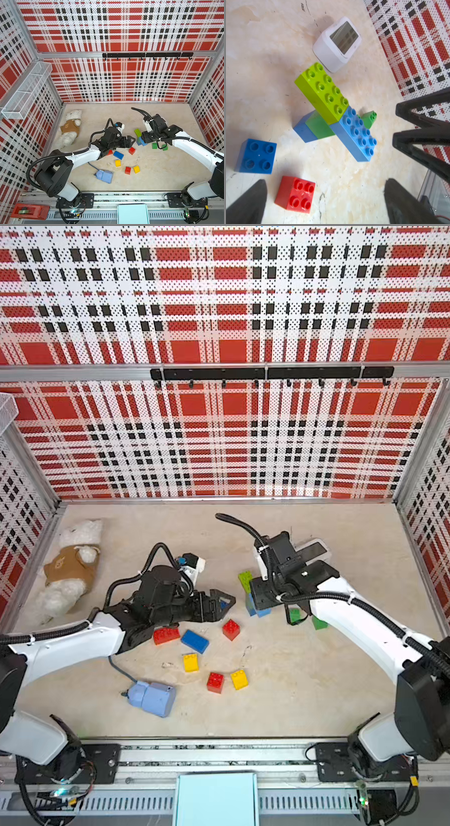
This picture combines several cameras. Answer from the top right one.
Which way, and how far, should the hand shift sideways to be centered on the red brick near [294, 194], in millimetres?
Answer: Left by 35 mm
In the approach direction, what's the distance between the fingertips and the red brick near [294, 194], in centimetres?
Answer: 3.8 cm
